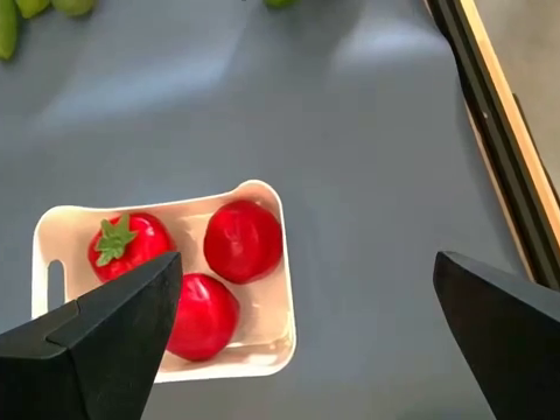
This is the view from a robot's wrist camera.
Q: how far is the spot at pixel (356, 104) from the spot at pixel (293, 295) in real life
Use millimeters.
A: 196 millimeters
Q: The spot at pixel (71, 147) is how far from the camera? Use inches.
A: 15.7 inches
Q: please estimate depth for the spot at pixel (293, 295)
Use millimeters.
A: 348 millimeters
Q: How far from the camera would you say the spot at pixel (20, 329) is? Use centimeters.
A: 6.4 centimeters
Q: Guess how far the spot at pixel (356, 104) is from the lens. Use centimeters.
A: 37.4 centimeters
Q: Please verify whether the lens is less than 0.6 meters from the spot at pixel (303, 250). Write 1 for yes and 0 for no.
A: 1
